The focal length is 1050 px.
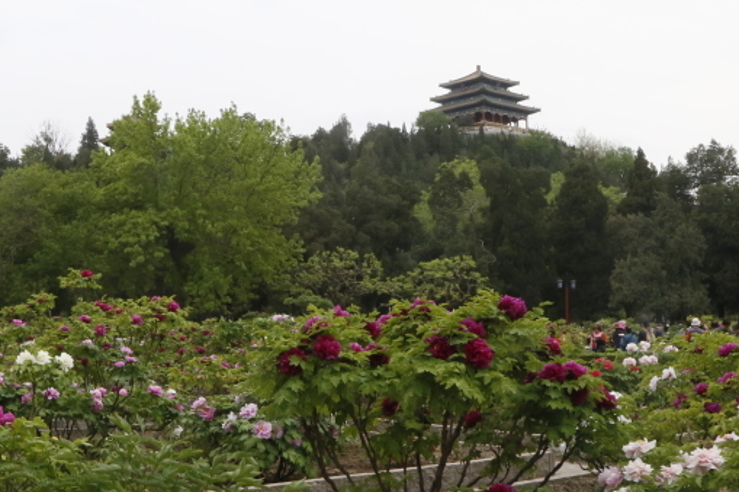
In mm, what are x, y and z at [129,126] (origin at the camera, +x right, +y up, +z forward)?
(-7993, 3993, 34445)

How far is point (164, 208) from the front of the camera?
33.5m

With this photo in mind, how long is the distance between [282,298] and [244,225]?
4.14 meters

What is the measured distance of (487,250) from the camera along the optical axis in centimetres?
4628

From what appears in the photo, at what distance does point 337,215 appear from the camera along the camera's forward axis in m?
42.4

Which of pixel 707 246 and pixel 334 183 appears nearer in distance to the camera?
pixel 707 246

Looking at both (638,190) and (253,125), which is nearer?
(253,125)

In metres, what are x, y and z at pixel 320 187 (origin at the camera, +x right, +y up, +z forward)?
(-2.54, 2.94, 53.35)

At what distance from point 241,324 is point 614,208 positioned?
133ft

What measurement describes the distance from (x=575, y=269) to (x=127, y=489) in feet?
149

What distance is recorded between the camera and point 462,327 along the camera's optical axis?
596cm

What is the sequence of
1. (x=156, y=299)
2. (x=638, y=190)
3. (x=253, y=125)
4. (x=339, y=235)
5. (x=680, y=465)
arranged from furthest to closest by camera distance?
1. (x=638, y=190)
2. (x=339, y=235)
3. (x=253, y=125)
4. (x=156, y=299)
5. (x=680, y=465)

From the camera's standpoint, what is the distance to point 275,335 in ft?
19.8

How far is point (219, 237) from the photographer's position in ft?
110

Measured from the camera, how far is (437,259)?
4318 centimetres

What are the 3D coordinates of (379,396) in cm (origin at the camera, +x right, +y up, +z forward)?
(5, -87, 610)

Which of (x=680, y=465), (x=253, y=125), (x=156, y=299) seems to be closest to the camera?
(x=680, y=465)

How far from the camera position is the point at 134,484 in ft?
10.5

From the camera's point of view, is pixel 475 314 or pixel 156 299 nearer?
pixel 475 314

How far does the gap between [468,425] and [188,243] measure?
29041 mm

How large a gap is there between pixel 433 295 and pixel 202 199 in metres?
10.8

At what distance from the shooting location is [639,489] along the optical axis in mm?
5465

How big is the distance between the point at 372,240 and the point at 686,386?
35.2m
